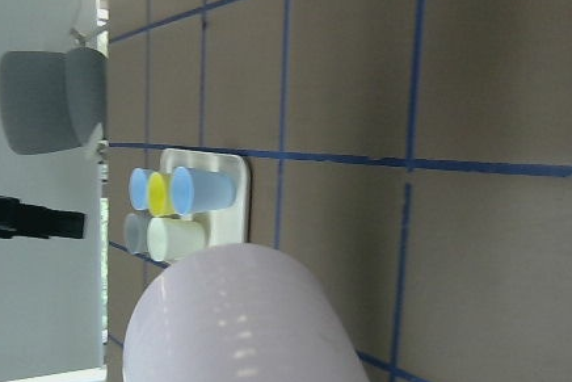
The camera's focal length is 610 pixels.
Grasp planning: width of the light-blue cup at (197, 191) in millimeters? Tell me briefly. My estimate is 62 mm.
Roughly how long would you say the light-blue cup at (197, 191) is in millimeters? Tell me briefly. Looks like 106 mm.
depth of the light-blue cup at (197, 191)
I need it in millimeters. Tell me briefly. The light-blue cup at (197, 191) sits about 941 mm away.
